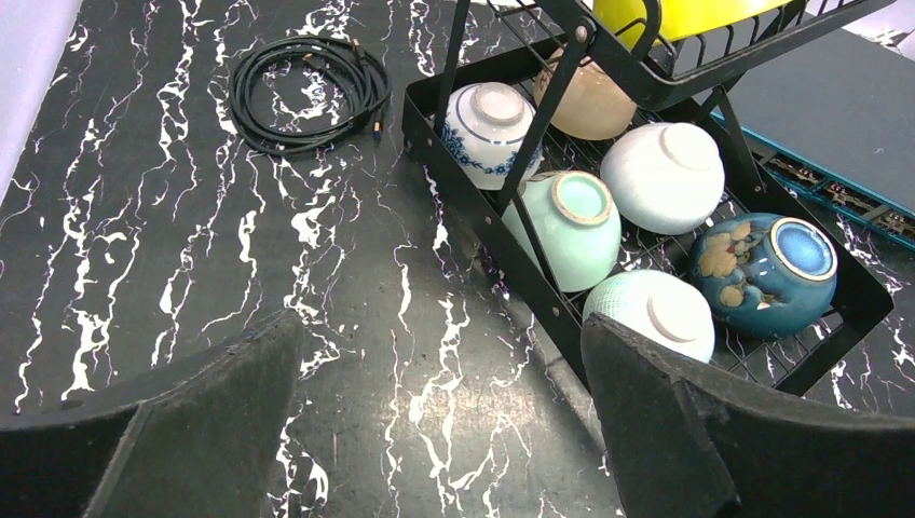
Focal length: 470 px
The approach-axis offset between the TCP and the blue-and-white bowl seen at 490,113 is 0.29 m.
With respect to the fingers, the beige bowl seen at 596,110 is located on the right.
Along the camera's viewing axis, the beige bowl seen at 596,110 is 0.47 m out.
Seen from the wrist camera, the blue-and-white bowl seen at 490,113 is offset from the fingertips by 0.04 m right.
